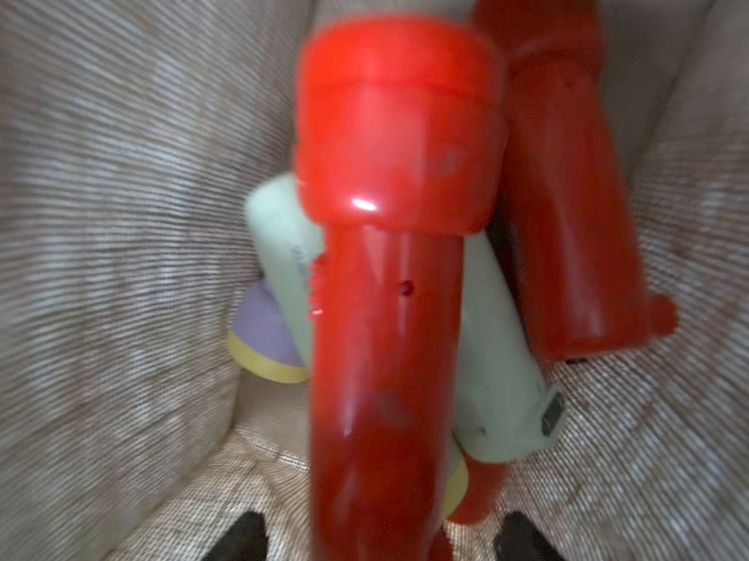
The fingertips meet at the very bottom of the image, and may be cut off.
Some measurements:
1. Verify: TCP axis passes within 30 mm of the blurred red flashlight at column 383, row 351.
Nope
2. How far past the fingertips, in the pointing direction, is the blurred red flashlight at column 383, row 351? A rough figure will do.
0.01 m
